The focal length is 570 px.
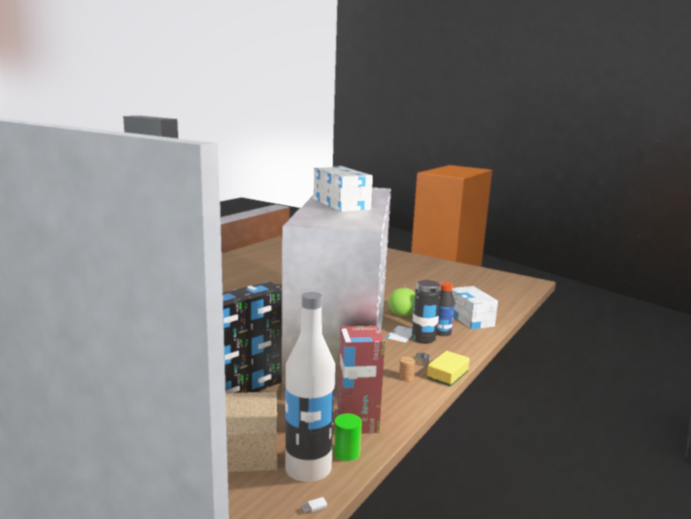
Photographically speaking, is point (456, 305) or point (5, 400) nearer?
point (5, 400)

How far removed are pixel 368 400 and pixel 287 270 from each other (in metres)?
0.277

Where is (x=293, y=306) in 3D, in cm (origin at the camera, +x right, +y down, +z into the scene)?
(-9.7, 8.8, 107.1)

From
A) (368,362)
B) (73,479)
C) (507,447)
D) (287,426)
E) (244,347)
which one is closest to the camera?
(73,479)

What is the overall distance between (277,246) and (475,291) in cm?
89.5

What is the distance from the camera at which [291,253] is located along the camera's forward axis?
1.041 meters

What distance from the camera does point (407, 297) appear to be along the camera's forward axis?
60.35 inches

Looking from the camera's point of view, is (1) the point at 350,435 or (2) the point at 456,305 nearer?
(1) the point at 350,435

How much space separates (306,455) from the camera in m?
0.888

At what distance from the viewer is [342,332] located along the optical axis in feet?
3.318

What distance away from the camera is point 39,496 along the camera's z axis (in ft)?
2.575

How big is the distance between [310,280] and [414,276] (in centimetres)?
90.8

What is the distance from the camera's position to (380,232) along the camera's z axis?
3.321ft

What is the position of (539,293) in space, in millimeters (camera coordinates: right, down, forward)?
(611, 106, 1796)

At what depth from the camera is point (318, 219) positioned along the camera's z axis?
109.3 centimetres

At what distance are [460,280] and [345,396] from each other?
0.974 metres

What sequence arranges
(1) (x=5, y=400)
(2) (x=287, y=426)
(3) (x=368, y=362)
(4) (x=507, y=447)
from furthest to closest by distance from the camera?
(4) (x=507, y=447), (3) (x=368, y=362), (2) (x=287, y=426), (1) (x=5, y=400)

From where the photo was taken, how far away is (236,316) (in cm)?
107.6

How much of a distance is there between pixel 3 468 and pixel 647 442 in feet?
8.156

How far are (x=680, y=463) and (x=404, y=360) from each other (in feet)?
5.843

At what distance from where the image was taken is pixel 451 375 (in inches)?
47.21

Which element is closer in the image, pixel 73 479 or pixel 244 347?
pixel 73 479

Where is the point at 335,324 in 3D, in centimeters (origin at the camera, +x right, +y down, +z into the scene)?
(-1.9, 12.3, 107.3)
